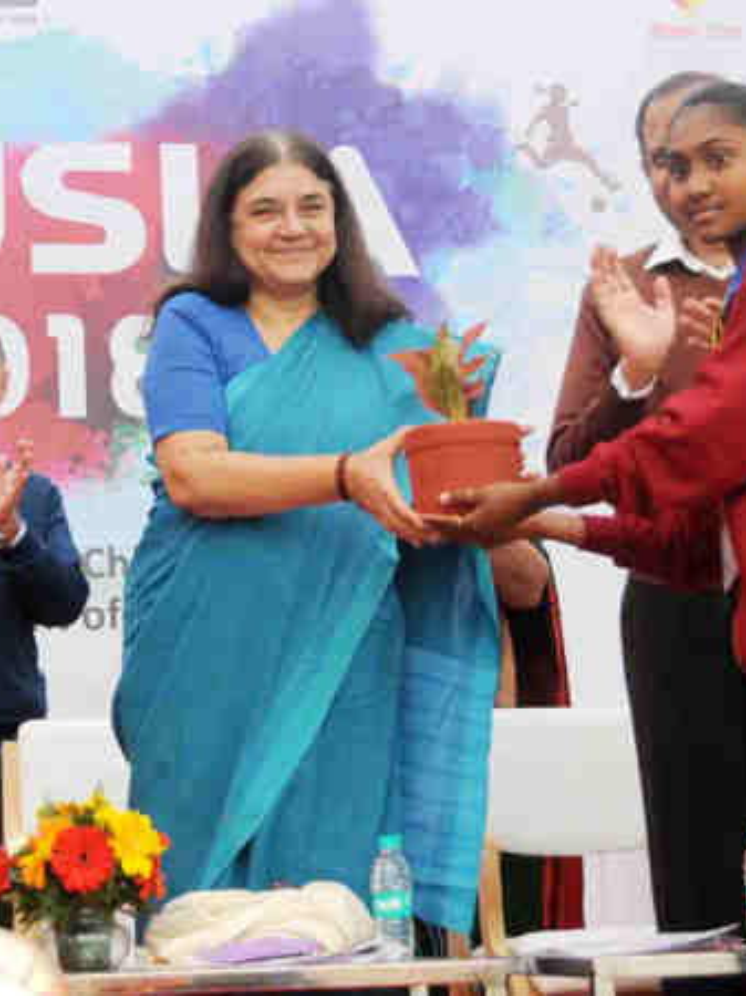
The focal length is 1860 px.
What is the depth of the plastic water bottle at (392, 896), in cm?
257.8
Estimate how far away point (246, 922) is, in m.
2.42
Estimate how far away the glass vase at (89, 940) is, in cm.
237.1
